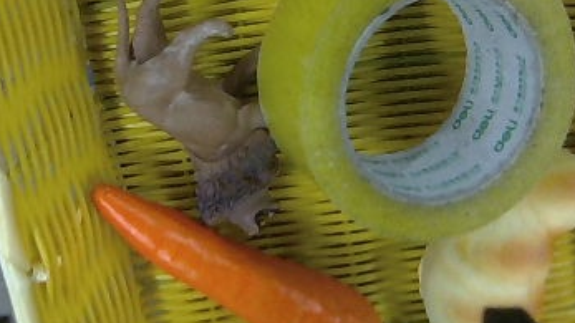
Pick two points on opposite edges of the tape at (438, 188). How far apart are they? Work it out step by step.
Physical size ≈ 11.6 cm
Edges: (259, 77), (573, 103)
Size in pixels = √((573 - 259)² + (103 - 77)²) = 315 px
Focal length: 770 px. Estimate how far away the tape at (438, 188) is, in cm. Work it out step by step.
Distance = focal length × physical size / size in pixels = 770 × 11.6 / 315 = 28.4 cm
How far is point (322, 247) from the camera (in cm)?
35.5
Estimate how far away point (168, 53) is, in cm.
30.3
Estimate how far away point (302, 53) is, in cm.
26.8
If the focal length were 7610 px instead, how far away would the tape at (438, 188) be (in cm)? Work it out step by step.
Distance = focal length × physical size / size in pixels = 7610 × 11.6 / 315 = 280.2 cm
